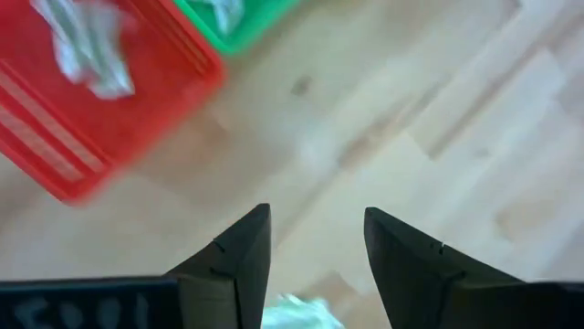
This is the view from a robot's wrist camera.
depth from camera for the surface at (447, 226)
27.2 centimeters

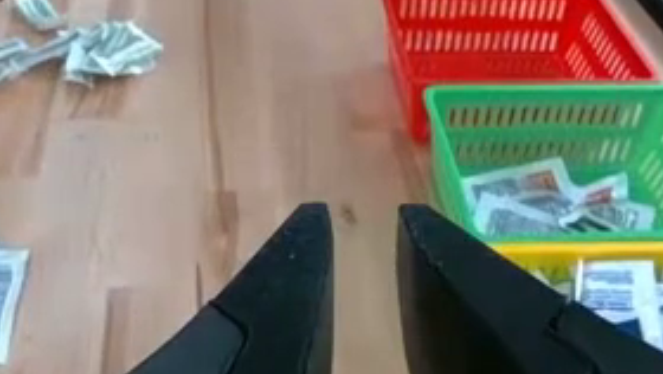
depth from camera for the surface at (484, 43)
53.8 centimeters

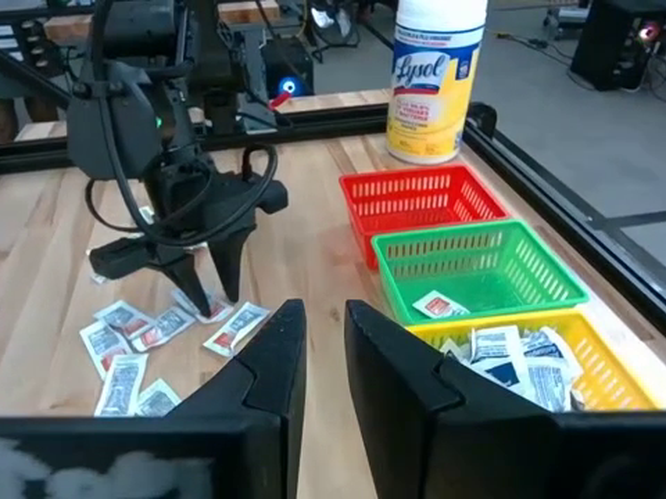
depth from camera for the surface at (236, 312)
42.9 centimeters

